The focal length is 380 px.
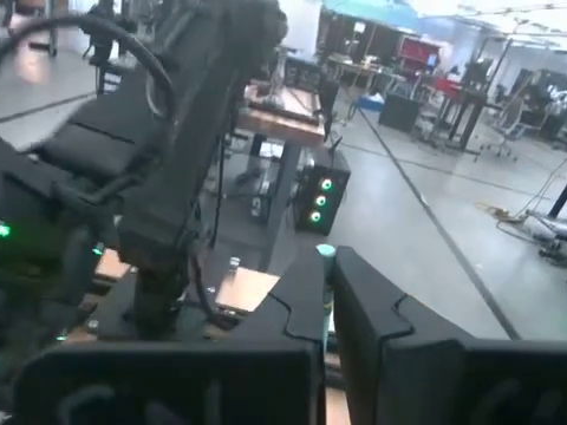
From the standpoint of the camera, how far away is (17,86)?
3742mm

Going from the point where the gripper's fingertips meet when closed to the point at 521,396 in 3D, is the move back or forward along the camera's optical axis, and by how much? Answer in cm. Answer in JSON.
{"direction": "back", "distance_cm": 7.4}

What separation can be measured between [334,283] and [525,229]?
4.359m

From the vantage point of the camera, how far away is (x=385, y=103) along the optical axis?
5114mm

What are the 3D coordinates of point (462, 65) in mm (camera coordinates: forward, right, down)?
(4672, 2200, -1809)

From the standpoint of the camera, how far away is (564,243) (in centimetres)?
348.5

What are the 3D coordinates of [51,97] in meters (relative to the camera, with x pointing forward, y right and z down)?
(3.701, -2.258, -1.119)

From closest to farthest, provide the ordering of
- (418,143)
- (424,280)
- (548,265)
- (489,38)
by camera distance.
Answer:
1. (424,280)
2. (548,265)
3. (489,38)
4. (418,143)

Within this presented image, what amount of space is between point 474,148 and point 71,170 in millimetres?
5504

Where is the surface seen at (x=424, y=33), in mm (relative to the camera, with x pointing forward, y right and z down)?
(4625, 1717, -2177)

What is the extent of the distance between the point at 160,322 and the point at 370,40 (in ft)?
16.647

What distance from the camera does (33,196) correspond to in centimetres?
20.1

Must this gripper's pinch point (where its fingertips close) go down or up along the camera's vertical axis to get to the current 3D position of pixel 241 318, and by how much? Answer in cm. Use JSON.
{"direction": "down", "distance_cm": 11.7}

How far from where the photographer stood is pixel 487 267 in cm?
286.9

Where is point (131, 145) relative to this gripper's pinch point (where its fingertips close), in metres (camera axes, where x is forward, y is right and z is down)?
(0.162, -0.118, -0.066)

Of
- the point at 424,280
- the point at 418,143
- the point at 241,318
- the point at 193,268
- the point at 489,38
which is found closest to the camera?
the point at 193,268

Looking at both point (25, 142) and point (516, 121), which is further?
point (516, 121)

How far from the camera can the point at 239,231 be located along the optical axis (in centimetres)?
208.3

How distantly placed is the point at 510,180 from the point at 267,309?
5432 millimetres

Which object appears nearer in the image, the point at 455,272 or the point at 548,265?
the point at 455,272

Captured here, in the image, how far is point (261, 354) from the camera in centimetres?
3.5

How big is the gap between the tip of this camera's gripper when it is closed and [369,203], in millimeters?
3380

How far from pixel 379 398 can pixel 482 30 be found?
542.5cm

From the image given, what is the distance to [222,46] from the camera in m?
0.357

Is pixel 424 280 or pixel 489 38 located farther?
pixel 489 38

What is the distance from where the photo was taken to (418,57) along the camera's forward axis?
4755mm

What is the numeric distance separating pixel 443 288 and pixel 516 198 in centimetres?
268.4
